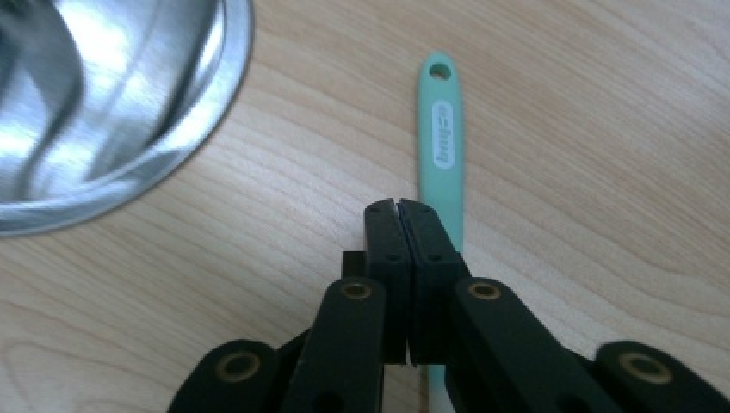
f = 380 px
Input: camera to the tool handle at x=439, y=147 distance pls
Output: 4.9 inches
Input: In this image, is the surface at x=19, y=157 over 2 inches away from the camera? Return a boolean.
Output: True
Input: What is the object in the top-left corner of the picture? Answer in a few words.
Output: a shiny round metal object
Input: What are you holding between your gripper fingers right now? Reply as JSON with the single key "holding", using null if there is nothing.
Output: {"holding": null}
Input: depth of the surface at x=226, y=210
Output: 4.8 inches
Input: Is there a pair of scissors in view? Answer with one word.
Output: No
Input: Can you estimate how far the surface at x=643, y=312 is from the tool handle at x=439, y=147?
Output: 3.3 inches
